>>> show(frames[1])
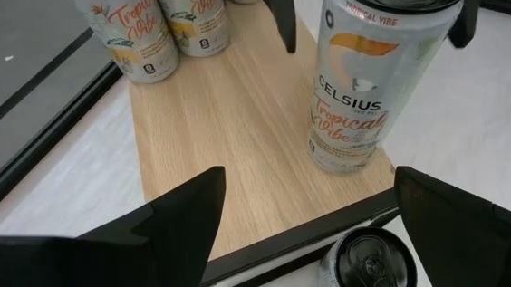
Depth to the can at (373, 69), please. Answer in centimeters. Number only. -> 12.3
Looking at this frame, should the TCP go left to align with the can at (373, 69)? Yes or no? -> No.
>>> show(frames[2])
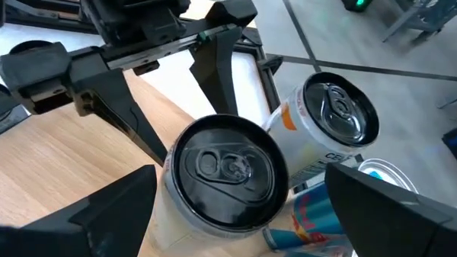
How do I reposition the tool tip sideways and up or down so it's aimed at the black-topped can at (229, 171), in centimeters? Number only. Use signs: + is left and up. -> +0.5, +0.3
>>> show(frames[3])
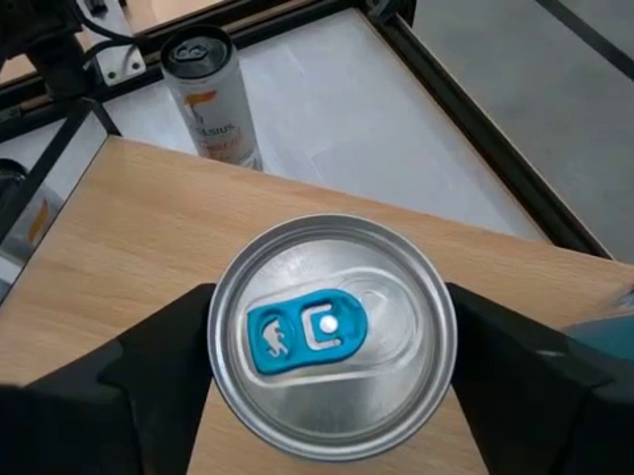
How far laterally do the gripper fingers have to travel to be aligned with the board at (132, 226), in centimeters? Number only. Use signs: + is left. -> +10.6
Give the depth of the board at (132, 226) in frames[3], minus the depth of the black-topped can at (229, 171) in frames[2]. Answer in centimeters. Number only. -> 15.1
